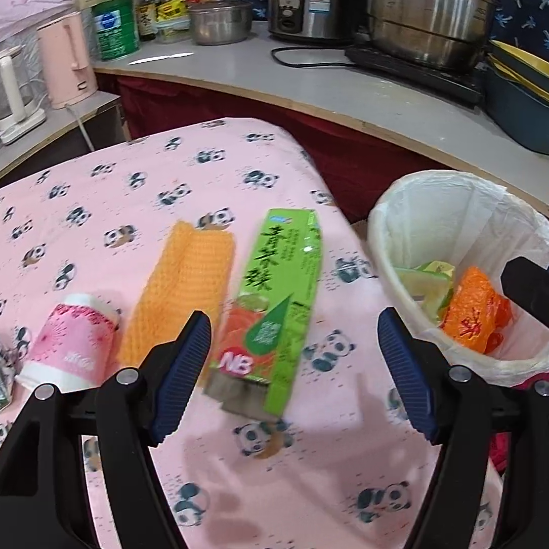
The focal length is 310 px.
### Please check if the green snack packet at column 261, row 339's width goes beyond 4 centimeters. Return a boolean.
true

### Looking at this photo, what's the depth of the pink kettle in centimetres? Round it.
57 centimeters

